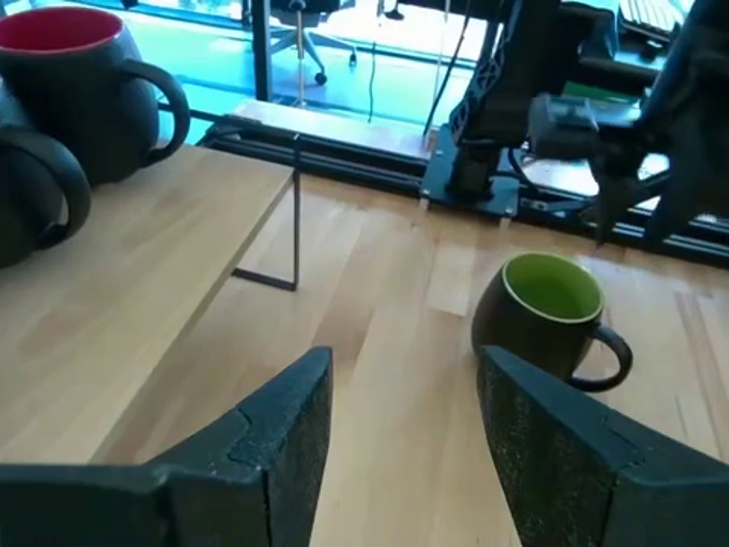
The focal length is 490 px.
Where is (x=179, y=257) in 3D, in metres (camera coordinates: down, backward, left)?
(-0.011, -0.334, 0.126)

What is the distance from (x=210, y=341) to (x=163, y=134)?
0.192m

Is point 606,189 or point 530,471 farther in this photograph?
point 606,189

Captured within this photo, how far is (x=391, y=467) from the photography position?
0.397 metres

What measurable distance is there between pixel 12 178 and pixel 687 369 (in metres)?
0.594

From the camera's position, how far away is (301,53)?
109.48 inches

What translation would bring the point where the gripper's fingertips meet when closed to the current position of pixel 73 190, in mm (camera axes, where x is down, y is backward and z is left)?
(-67, -164, 172)

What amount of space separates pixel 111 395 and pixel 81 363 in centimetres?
2.9

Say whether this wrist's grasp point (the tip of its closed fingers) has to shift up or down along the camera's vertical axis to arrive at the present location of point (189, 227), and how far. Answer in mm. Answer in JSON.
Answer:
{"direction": "up", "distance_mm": 54}

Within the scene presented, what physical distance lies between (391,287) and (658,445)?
48.1 cm

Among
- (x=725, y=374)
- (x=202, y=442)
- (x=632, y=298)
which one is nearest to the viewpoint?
(x=202, y=442)

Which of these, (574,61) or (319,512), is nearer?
(319,512)

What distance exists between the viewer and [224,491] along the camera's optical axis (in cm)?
4.5

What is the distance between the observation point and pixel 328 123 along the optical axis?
76.4 cm

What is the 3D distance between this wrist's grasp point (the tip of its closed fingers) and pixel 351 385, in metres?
0.350

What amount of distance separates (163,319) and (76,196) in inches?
3.35

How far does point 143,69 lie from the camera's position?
336 mm

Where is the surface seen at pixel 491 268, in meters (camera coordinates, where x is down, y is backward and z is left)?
(-0.006, -0.586, -0.150)

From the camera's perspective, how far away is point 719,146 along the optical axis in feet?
0.833

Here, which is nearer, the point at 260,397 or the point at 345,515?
the point at 260,397

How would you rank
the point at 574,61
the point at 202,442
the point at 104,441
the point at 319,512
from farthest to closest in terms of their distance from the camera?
the point at 574,61
the point at 319,512
the point at 104,441
the point at 202,442

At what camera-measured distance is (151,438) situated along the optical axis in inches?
15.50

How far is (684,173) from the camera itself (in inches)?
11.10

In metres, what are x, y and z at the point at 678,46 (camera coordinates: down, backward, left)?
(-0.128, -0.277, -0.176)

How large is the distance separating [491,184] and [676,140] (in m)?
0.372

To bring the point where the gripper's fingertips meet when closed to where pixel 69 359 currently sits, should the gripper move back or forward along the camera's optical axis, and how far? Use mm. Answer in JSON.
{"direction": "forward", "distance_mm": 158}

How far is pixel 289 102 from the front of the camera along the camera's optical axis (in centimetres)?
272.3
